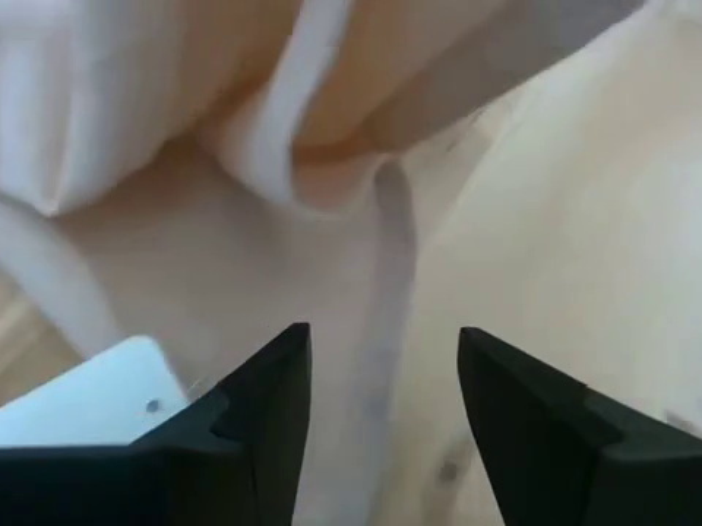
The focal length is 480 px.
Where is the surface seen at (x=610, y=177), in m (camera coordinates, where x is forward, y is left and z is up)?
(0.196, -0.107, 0.035)

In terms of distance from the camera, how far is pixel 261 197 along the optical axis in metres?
0.163

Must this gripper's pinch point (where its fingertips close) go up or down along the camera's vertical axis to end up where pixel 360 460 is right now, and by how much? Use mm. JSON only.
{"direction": "down", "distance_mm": 35}

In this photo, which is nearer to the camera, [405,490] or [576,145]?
[405,490]

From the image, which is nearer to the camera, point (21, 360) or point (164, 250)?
point (21, 360)

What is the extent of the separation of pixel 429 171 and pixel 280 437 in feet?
0.432

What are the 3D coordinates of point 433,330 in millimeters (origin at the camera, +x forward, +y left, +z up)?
(150, -26, -21)

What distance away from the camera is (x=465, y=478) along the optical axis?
0.424ft

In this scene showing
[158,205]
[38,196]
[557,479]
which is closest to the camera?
[557,479]

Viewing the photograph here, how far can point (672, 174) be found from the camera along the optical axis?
20.3 centimetres

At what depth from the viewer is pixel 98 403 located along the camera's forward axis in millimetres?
110

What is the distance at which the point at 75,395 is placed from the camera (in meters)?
0.110

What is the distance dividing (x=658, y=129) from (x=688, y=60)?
65mm

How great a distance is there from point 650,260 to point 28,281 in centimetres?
21.1

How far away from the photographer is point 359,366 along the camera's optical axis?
5.51 inches

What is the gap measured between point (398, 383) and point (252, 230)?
0.224 feet

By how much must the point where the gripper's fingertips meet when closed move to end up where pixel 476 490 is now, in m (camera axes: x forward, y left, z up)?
(0.019, -0.026, -0.043)

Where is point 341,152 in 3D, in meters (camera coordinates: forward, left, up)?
(0.156, 0.003, 0.037)

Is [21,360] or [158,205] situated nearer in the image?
[21,360]

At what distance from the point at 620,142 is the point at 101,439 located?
22.3 centimetres

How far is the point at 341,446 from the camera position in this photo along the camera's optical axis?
12.8 cm

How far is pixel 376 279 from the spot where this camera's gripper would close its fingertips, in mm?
48

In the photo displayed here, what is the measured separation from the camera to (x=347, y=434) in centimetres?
13.0

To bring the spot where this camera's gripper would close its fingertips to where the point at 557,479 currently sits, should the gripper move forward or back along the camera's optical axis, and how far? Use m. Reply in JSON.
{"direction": "back", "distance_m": 0.043}

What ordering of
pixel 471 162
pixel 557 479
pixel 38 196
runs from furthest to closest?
pixel 471 162
pixel 38 196
pixel 557 479

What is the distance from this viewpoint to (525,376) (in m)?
0.079

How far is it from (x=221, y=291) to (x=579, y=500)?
0.362ft
